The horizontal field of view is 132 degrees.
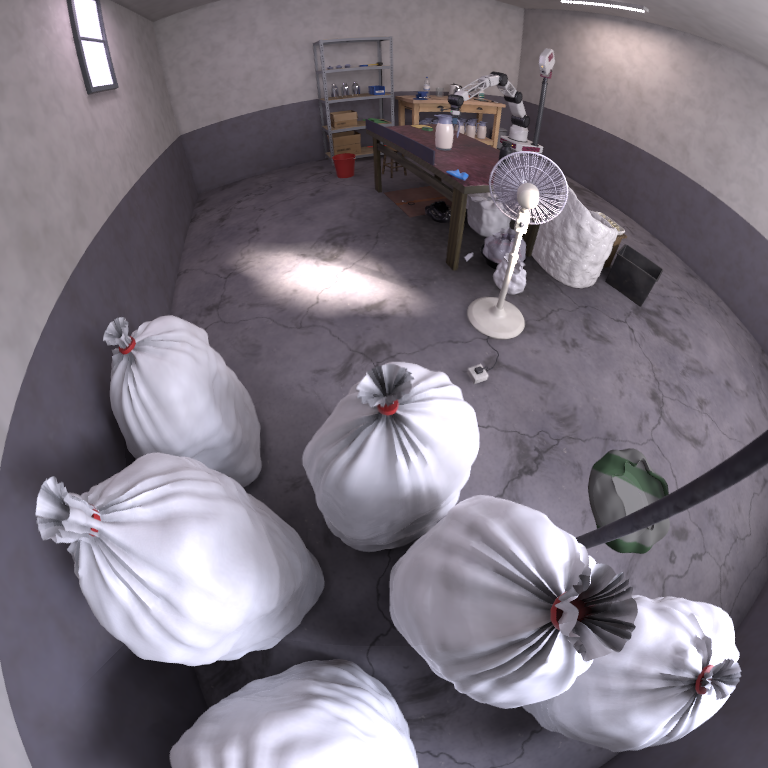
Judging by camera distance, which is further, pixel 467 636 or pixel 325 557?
pixel 325 557

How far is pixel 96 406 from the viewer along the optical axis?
1.046 m

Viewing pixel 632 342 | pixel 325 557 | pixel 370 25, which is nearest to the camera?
pixel 325 557

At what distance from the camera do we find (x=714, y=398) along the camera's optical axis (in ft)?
5.201

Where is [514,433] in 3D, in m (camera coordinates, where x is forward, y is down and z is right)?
(1.547, 0.244, 0.642)

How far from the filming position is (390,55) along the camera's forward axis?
2.692 metres

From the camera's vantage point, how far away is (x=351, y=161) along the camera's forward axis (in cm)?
329.6

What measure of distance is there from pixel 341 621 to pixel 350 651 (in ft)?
0.443

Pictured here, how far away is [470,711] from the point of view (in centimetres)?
83.0

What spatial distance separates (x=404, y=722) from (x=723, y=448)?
7.880ft

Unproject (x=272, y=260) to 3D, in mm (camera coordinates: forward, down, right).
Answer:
(2455, -991, -895)

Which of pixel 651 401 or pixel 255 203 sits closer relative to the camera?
pixel 651 401

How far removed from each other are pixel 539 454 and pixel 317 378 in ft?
3.961

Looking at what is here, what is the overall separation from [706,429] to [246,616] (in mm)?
2594

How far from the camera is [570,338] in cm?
190.1

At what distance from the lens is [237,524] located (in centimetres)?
65.5

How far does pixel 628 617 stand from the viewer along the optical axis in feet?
0.859

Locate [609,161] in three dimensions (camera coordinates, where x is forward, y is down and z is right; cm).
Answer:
(299.9, -293.7, 297.6)

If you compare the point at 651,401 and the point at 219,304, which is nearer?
the point at 651,401

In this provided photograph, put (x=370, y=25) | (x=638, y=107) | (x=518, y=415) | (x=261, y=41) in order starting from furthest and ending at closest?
(x=370, y=25), (x=261, y=41), (x=638, y=107), (x=518, y=415)

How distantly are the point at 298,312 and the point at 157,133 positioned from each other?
2.675 m

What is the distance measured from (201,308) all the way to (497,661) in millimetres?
2552

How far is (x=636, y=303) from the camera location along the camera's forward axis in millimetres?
2114
